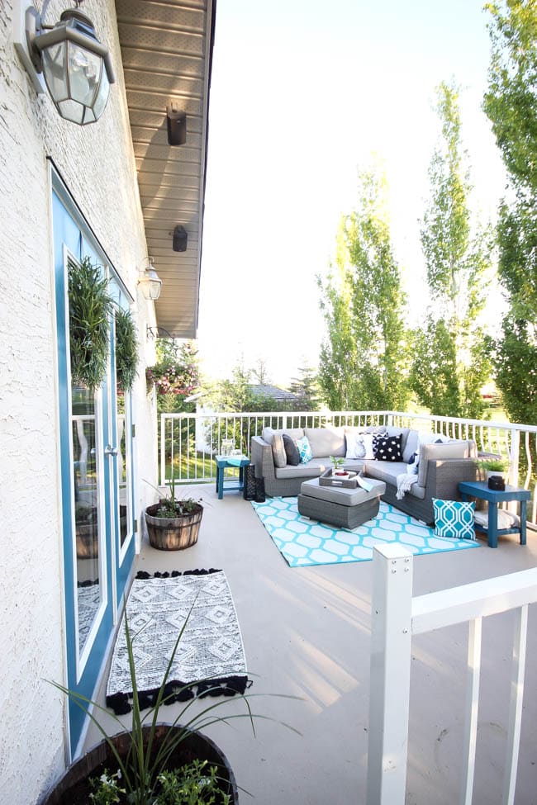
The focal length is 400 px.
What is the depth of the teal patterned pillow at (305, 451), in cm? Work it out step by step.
Endpoints: (301, 437), (307, 463)
Actual size ≈ 36.7 cm
Size in the image = sqrt((307 - 301)^2 + (463 - 437)^2) = 27 px
Depth = focal length * actual size / size in the image = 400 * 36.7 / 27 = 543.7 cm
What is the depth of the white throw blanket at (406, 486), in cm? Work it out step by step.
Endpoints: (401, 474), (401, 499)
Actual size ≈ 29.2 cm
Size in the image = 499 - 474 = 25 px
Depth = focal length * actual size / size in the image = 400 * 29.2 / 25 = 467.2 cm
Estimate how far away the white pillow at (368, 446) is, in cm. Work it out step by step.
Endpoints: (366, 433), (369, 460)
Actual size ≈ 39.0 cm
Size in the image = sqrt((369 - 366)^2 + (460 - 433)^2) = 27 px
Depth = focal length * actual size / size in the image = 400 * 39.0 / 27 = 577.8 cm
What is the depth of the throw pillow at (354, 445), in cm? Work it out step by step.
Endpoints: (354, 431), (354, 459)
Actual size ≈ 40.6 cm
Size in the image = 459 - 431 = 28 px
Depth = focal length * actual size / size in the image = 400 * 40.6 / 28 = 580.0 cm
